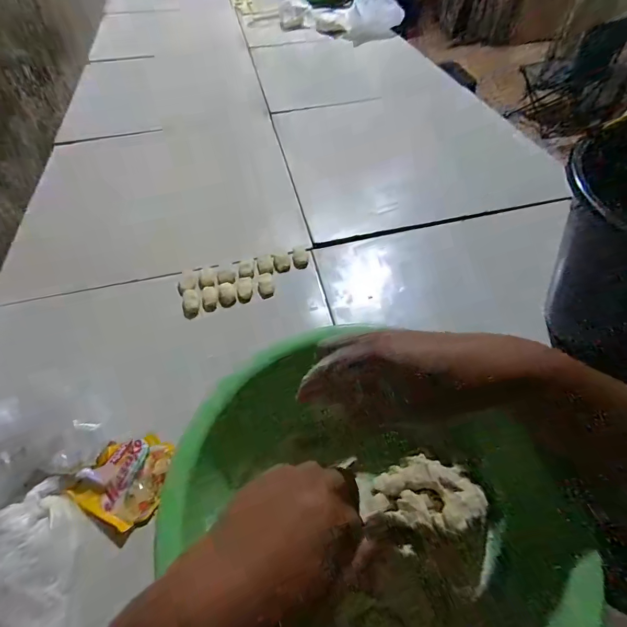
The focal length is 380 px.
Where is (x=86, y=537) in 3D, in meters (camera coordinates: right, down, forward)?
(-0.210, 0.207, 0.349)

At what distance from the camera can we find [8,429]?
38.4cm

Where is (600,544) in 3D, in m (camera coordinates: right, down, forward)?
(0.215, 0.173, 0.283)

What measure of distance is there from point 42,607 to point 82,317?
0.276m

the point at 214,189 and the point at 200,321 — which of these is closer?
the point at 200,321

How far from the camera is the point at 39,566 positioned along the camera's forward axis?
0.321 meters

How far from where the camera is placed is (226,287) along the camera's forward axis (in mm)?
542

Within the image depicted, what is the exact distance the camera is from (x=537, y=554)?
30.4 cm

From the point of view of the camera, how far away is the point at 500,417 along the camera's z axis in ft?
1.133

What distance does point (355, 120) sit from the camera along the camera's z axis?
0.830 metres

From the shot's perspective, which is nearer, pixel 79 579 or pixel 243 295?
pixel 79 579

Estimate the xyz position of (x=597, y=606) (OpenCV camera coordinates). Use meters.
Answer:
(0.178, 0.184, 0.237)

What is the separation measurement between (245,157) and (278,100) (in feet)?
0.500

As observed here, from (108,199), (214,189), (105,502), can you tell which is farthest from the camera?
(214,189)

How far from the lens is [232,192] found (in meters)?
0.970

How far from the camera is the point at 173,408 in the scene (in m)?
0.471

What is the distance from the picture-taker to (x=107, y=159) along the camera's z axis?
33.51 inches

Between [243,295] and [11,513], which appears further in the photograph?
[243,295]

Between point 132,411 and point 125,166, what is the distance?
0.669 m

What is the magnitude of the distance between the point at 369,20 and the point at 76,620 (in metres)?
1.622

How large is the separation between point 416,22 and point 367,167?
981 mm

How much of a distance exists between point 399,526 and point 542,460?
0.134 metres

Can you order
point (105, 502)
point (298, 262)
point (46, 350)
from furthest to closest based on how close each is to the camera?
point (298, 262) > point (46, 350) > point (105, 502)
